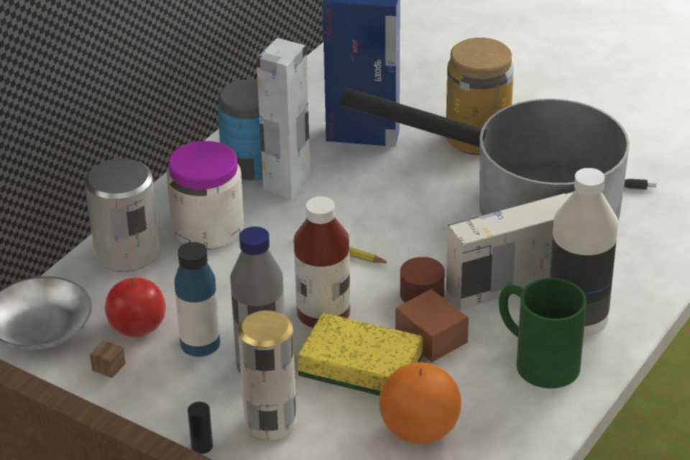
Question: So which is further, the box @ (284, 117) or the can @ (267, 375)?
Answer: the box

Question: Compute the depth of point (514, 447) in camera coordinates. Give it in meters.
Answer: approx. 1.77 m

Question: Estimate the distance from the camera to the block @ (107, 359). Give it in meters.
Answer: approx. 1.85 m

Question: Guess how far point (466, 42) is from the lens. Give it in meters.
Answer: approx. 2.13 m

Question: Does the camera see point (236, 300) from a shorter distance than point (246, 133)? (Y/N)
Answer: Y

